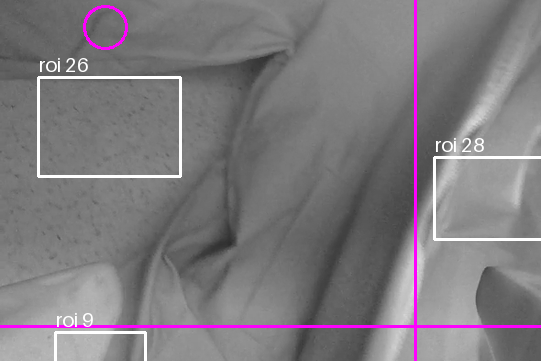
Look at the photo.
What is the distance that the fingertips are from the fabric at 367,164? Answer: The straight-line distance between the gripper tips and the fabric at 367,164 is 252 mm.
